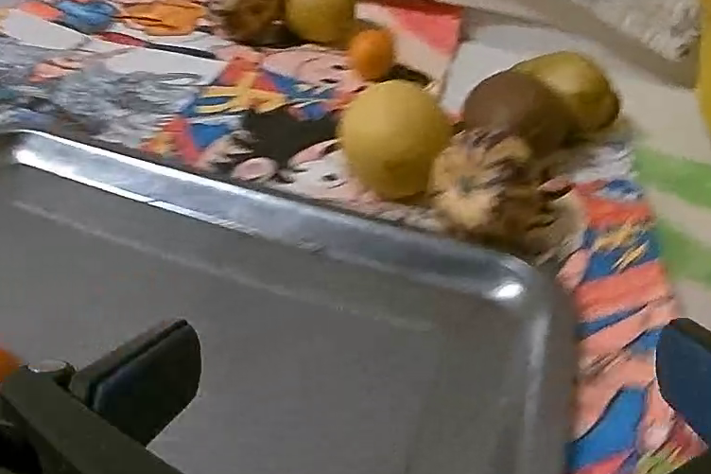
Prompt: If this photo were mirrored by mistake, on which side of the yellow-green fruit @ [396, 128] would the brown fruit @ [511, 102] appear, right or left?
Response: left

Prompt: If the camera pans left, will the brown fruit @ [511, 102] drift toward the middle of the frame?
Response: no

